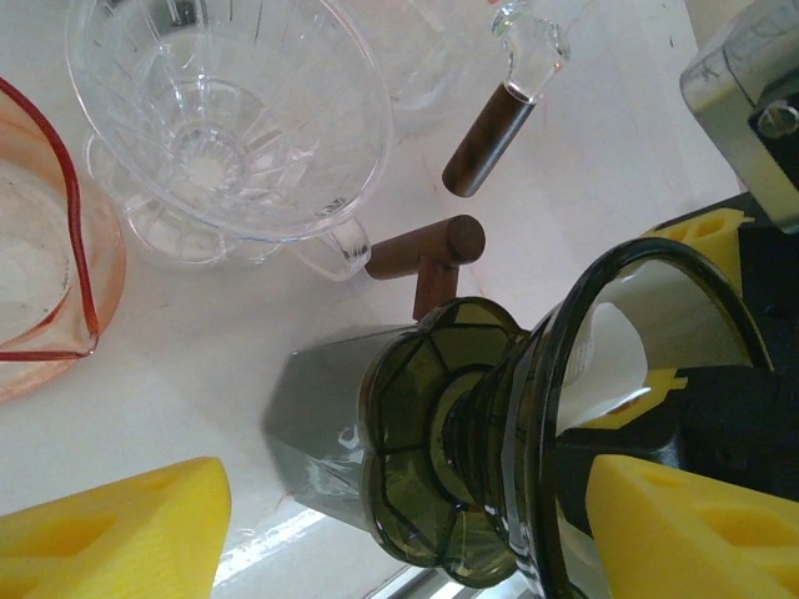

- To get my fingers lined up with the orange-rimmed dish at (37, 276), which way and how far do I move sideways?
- left by 14.3 centimeters
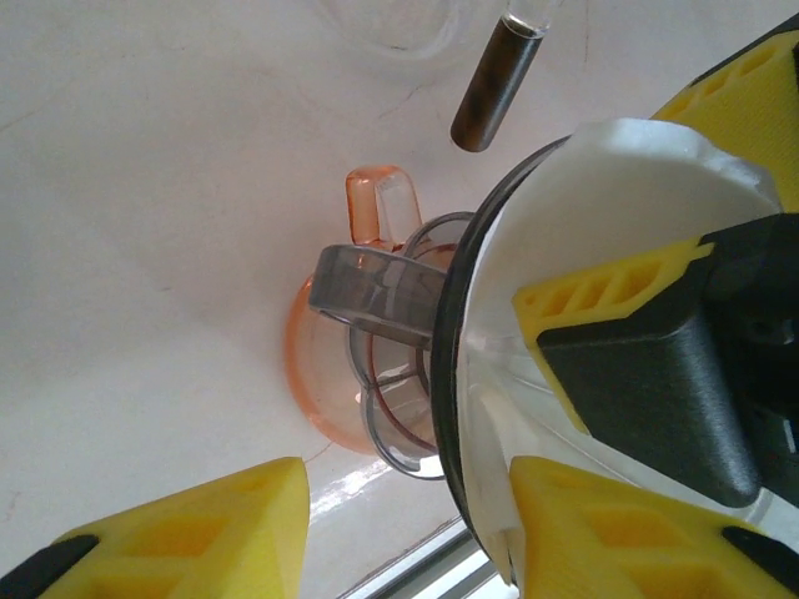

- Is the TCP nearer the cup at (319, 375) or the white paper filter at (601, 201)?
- the white paper filter
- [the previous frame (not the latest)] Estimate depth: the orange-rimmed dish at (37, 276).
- 18.9 centimeters
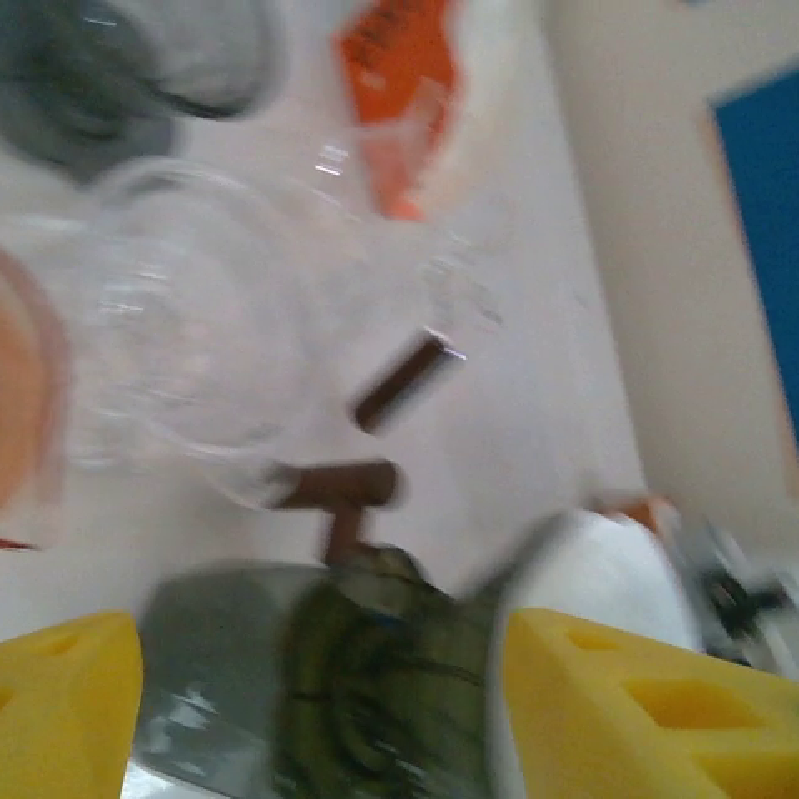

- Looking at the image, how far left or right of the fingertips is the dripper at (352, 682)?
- right by 1.1 centimeters
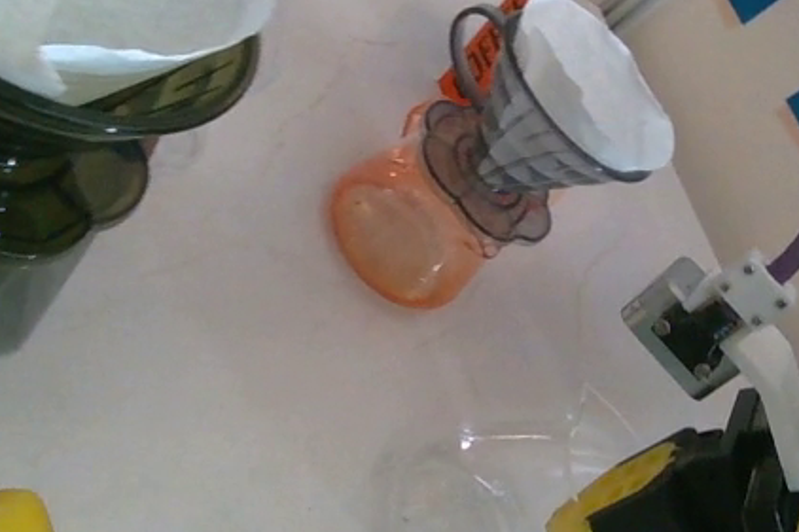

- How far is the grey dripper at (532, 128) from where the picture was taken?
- 34.6 centimeters
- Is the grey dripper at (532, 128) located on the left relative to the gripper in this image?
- nope
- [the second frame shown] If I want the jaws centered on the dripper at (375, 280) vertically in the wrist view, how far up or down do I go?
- up by 3.3 centimeters
